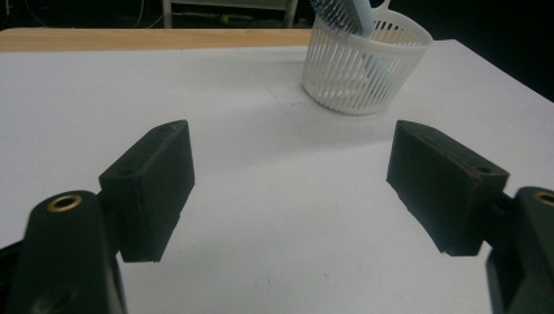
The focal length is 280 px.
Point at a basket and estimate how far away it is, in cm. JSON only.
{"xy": [358, 68], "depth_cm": 29.8}
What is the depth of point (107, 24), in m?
1.573
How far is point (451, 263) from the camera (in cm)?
23.6
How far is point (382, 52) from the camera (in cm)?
28.2
